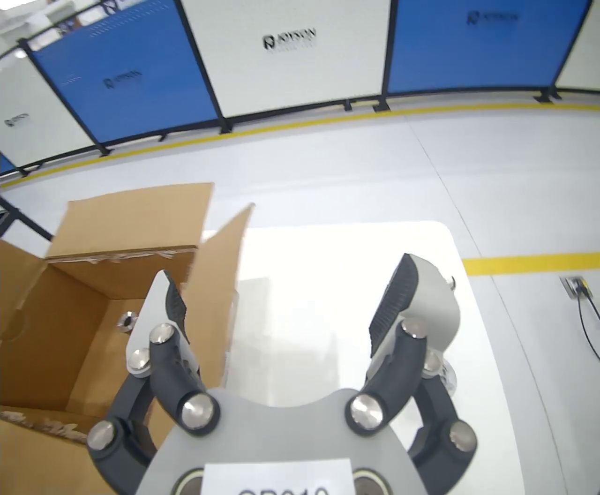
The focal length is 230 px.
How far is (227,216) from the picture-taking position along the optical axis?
151.5 cm

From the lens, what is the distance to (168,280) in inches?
4.03

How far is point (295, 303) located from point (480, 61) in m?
2.595

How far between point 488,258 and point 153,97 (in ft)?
9.442

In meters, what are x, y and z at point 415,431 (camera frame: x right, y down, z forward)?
(0.163, 0.242, 0.282)

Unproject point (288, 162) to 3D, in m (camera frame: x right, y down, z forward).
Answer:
(-0.030, -0.650, 1.757)

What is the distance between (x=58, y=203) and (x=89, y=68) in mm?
1240

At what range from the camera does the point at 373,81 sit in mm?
1875

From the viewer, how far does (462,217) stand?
4.014ft

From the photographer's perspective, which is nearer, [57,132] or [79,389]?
[79,389]

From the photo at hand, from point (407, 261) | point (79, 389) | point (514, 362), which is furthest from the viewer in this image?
point (514, 362)

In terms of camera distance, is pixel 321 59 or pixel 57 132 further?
pixel 57 132

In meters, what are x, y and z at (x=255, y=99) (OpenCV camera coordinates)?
(-0.333, -1.362, 2.048)

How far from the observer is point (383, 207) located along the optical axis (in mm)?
1351

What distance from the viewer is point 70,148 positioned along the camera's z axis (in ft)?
7.864

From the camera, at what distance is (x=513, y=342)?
840 millimetres

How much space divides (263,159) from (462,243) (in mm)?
1487

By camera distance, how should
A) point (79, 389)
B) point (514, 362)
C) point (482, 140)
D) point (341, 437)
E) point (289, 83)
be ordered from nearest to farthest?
point (341, 437), point (79, 389), point (514, 362), point (482, 140), point (289, 83)

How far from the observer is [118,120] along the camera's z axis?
221.7cm

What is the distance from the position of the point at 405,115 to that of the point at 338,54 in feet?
2.479

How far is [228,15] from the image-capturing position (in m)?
1.557

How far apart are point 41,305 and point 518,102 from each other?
3156 mm

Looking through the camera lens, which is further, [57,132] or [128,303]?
[57,132]
